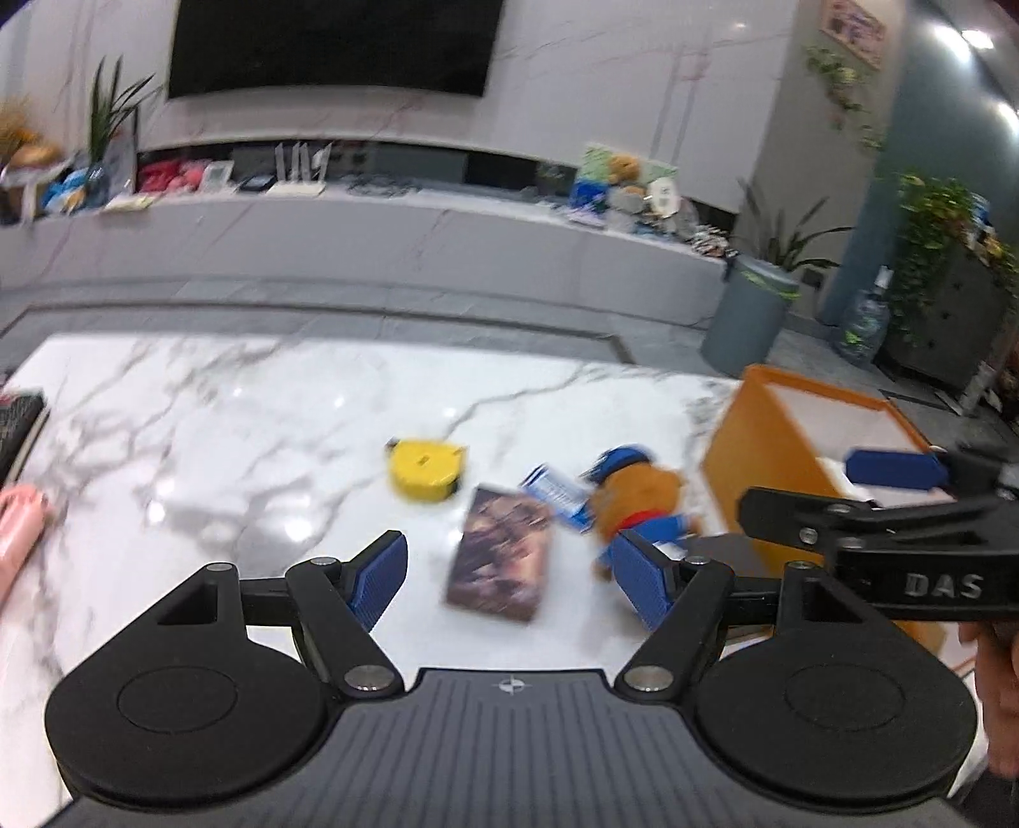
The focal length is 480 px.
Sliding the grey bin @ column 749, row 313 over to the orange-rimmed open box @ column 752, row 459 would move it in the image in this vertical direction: down.
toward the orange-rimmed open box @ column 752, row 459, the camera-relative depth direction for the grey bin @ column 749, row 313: closer
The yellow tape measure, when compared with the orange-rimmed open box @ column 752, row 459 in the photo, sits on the left.
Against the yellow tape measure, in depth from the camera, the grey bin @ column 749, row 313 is farther.
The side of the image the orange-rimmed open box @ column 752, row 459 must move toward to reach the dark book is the left.
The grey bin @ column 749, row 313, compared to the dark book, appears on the right side in the image.
